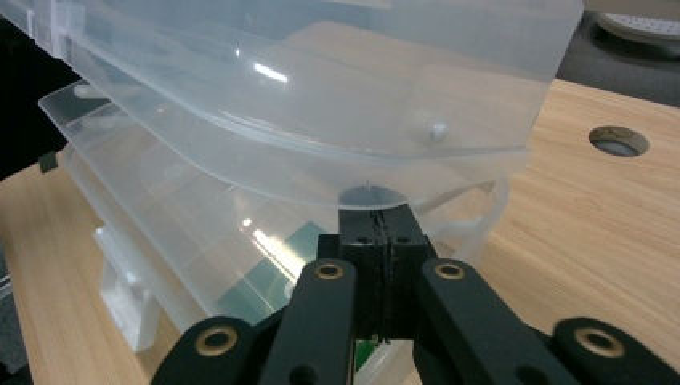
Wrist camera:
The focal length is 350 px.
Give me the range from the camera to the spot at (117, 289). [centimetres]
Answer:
about 23.6 cm
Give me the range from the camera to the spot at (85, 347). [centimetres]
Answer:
about 27.6 cm
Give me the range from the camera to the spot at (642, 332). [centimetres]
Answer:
about 22.5 cm
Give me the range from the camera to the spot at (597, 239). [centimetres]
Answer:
about 27.5 cm
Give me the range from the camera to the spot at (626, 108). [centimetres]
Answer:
about 37.4 cm
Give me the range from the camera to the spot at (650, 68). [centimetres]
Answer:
about 132.0 cm
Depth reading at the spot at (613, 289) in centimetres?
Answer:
about 24.6 cm
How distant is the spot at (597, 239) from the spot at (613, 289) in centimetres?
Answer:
about 4.4 cm
